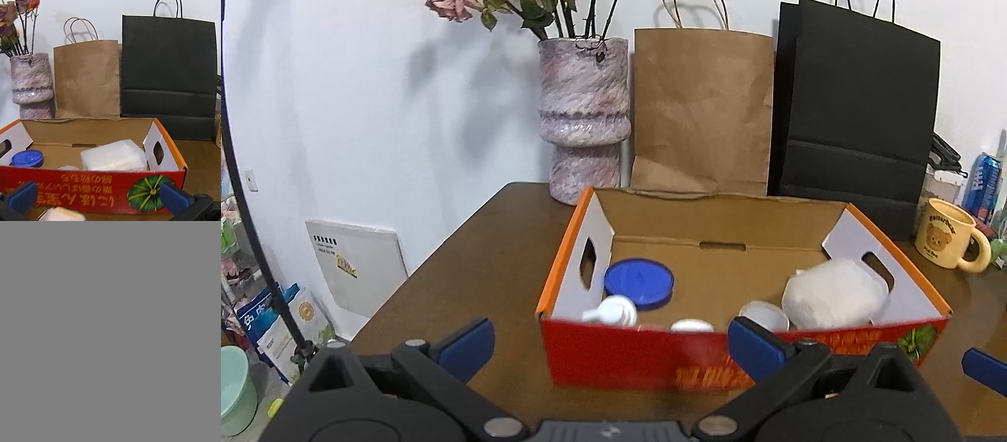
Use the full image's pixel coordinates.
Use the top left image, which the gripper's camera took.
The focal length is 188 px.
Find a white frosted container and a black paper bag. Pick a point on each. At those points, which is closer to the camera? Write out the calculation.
White frosted container: at (113, 155), depth ≈ 26.1 cm
Black paper bag: at (168, 75), depth ≈ 42.6 cm
Depths: 26.1 < 42.6
Closer to the camera: white frosted container
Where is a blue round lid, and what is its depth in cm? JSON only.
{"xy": [28, 158], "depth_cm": 35.5}
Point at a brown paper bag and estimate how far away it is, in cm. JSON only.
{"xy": [86, 80], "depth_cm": 51.1}
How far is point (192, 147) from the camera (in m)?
0.415
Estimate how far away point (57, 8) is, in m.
0.502
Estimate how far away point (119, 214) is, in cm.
23.0
